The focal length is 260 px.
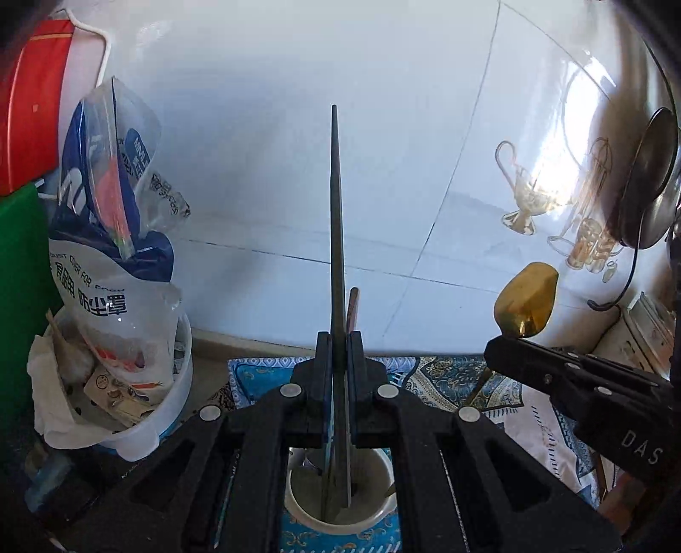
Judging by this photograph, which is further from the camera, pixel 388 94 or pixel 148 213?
pixel 388 94

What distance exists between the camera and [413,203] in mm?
211

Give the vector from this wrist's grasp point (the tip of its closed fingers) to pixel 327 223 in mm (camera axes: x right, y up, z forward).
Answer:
(-11, 78, 89)

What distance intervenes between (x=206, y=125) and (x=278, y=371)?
0.285 m

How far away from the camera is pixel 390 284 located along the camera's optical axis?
26.1cm

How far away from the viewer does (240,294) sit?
26.1 cm

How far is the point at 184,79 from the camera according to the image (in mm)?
134

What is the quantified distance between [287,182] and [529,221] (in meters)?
0.243

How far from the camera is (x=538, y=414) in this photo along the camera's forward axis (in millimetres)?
319

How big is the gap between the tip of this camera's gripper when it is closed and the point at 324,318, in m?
0.154

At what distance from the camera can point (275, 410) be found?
6.9cm

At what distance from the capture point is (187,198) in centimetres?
19.7

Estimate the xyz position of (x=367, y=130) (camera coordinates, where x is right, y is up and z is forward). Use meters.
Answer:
(0.020, 0.108, 0.174)

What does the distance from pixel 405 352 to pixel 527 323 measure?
0.232 metres

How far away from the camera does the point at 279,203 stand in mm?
207

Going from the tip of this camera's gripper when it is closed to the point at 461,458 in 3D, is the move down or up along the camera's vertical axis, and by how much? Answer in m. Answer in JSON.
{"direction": "down", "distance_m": 0.016}

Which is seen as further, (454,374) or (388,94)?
(454,374)

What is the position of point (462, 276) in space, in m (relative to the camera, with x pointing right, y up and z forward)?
(0.130, -0.002, 0.259)

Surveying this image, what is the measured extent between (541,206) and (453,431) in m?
0.259

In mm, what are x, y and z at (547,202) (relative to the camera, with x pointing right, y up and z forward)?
(218, 76, 206)

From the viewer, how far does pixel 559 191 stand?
19.7 cm

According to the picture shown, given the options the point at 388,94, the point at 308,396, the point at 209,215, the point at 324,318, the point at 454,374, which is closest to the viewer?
the point at 308,396

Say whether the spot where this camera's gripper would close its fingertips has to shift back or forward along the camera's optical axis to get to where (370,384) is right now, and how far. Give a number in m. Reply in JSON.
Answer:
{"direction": "back", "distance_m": 0.048}

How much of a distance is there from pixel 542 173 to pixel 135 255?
13.05 inches

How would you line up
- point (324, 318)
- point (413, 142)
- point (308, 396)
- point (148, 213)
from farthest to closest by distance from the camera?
point (324, 318), point (413, 142), point (148, 213), point (308, 396)

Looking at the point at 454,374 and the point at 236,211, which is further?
the point at 454,374

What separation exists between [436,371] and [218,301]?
29.3cm
